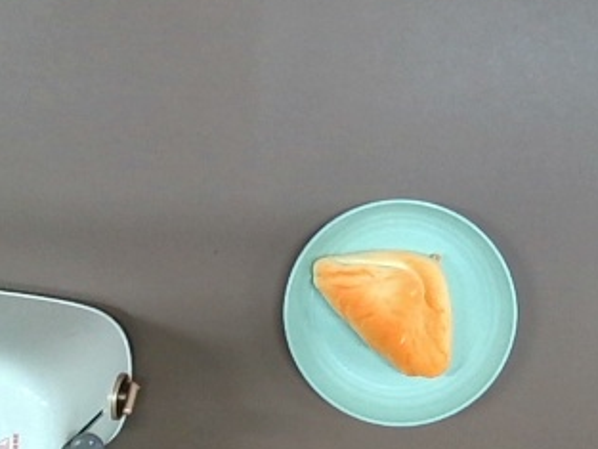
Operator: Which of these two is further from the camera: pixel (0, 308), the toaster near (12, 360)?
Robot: Pixel (0, 308) is the more distant one.
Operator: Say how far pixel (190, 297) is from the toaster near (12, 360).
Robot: roughly 6.6 in
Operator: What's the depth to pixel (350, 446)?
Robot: About 26.3 in.
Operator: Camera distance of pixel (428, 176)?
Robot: About 24.7 in.
